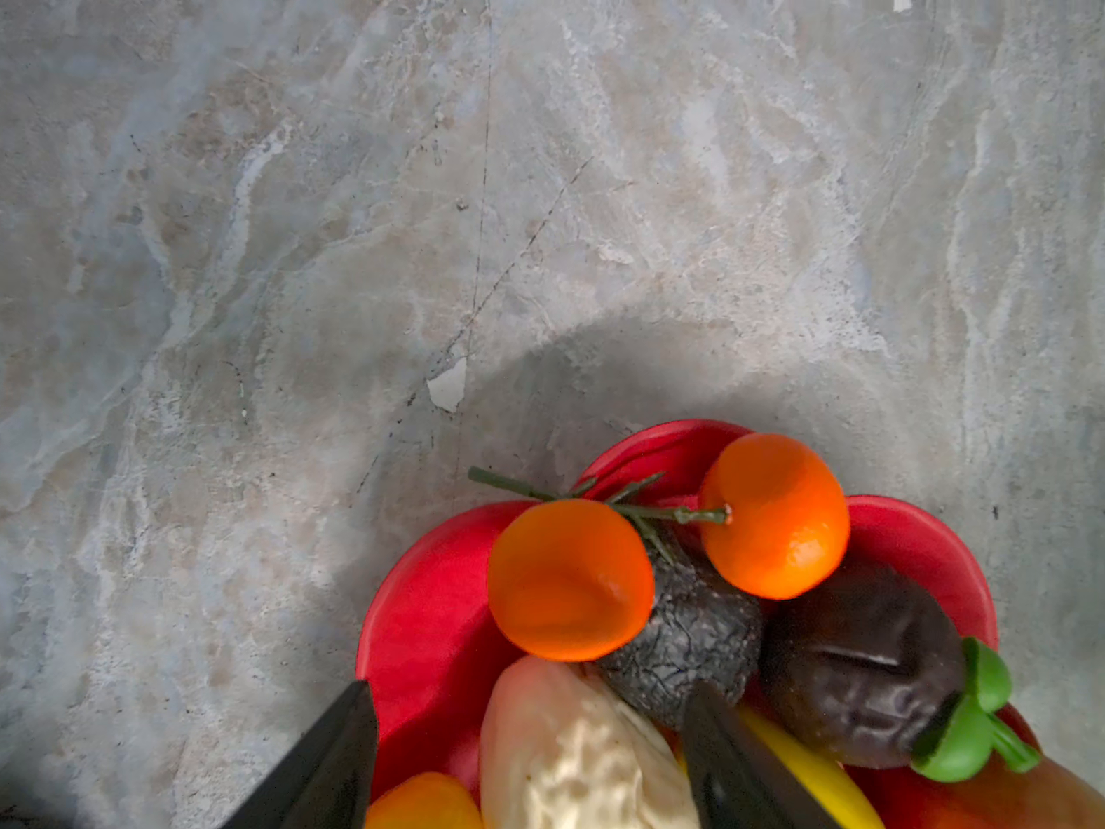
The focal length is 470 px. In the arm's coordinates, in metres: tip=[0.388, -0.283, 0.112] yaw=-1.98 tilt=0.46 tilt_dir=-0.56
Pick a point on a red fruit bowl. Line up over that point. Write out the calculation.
Red fruit bowl: at (436, 653)
Where the gripper would land: (522, 645)
Error right in the image ≈ -0.026 m
Error up in the image ≈ -0.020 m
Image right, in the arm's axes = (cos(yaw), sin(yaw)) = (cos(-1.98), sin(-1.98)) = (-0.398, -0.917)
Image up, in the arm's axes = (-sin(yaw), cos(yaw)) = (0.917, -0.398)
Move = error right × image right + error up × image up = -0.026 × (-0.398, -0.917) + (-0.020) × (0.917, -0.398) = (-0.008, 0.032) m
Goal = tip + move = (0.388, -0.283) + (-0.008, 0.032) = (0.380, -0.251) m
Distance to move = √((-0.008)² + 0.032²) = 0.033 m
Lined up before moving (within 0.02 m)? 0.033 ≥ 0.02, so no
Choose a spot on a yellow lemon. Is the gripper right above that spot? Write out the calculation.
Yellow lemon: at (427, 811)
Where the gripper would land: (522, 645)
Error right in the image ≈ -0.028 m
Error up in the image ≈ -0.061 m
Image right, in the arm's axes = (cos(yaw), sin(yaw)) = (cos(-1.98), sin(-1.98)) = (-0.398, -0.917)
Image up, in the arm's axes = (-sin(yaw), cos(yaw)) = (0.917, -0.398)
Move = error right × image right + error up × image up = -0.028 × (-0.398, -0.917) + (-0.061) × (0.917, -0.398) = (-0.045, 0.050) m
Goal = tip + move = (0.388, -0.283) + (-0.045, 0.050) = (0.343, -0.233) m
Distance to move = √((-0.045)² + 0.050²) = 0.067 m
Lined up (within 0.02 m)? 0.067 ≥ 0.02, so no
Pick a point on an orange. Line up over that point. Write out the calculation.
Orange: at (777, 548)
Where the gripper would land: (522, 645)
Error right in the image ≈ 0.066 m
Error up in the image ≈ 0.021 m
Image right, in the arm's axes = (cos(yaw), sin(yaw)) = (cos(-1.98), sin(-1.98)) = (-0.398, -0.917)
Image up, in the arm's axes = (-sin(yaw), cos(yaw)) = (0.917, -0.398)
Move = error right × image right + error up × image up = 0.066 × (-0.398, -0.917) + 0.021 × (0.917, -0.398) = (-0.007, -0.069) m
Goal = tip + move = (0.388, -0.283) + (-0.007, -0.069) = (0.381, -0.352) m
Distance to move = √((-0.007)² + (-0.069)²) = 0.069 m
Lined up before moving (within 0.02 m)? 0.069 ≥ 0.02, so no
